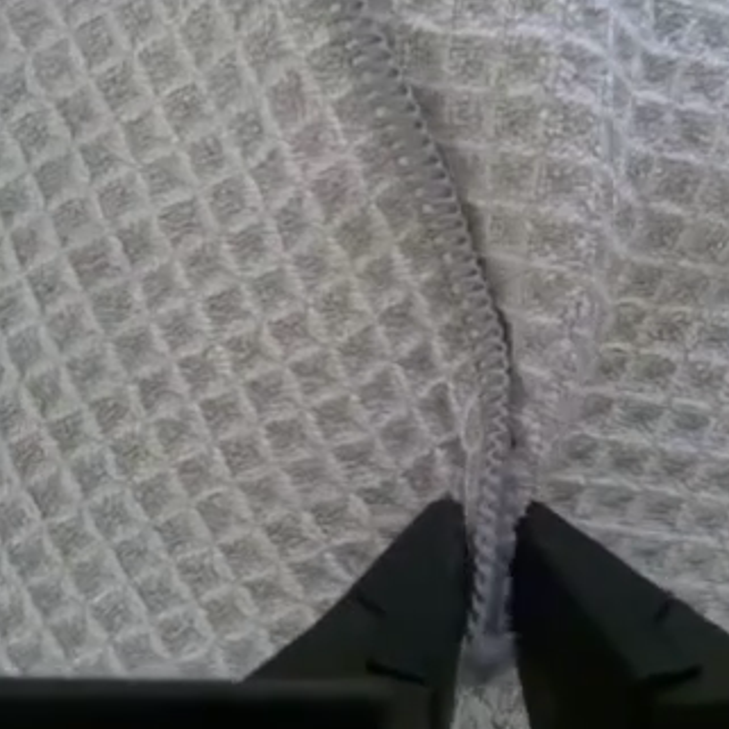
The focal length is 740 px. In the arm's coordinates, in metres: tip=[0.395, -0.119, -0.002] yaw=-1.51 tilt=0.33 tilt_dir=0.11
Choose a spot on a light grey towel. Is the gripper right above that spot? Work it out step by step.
Light grey towel: at (98, 359)
Going straight down, the gripper lands at: (485, 530)
Gap right in the picture ≈ -0.061 m
Gap up in the picture ≈ 0.027 m
Picture right, in the arm's axes = (cos(yaw), sin(yaw)) = (cos(-1.51), sin(-1.51)) = (0.061, -0.998)
Picture up, in the arm's axes = (-sin(yaw), cos(yaw)) = (0.998, 0.061)
Move = gap right × picture right + gap up × picture up = -0.061 × (0.061, -0.998) + 0.027 × (0.998, 0.061) = (0.023, 0.063) m
Goal = tip + move = (0.395, -0.119) + (0.023, 0.063) = (0.418, -0.056) m
Distance to move = √(0.023² + 0.063²) = 0.067 m
Lined up (within 0.02 m)? 0.067 ≥ 0.02, so no
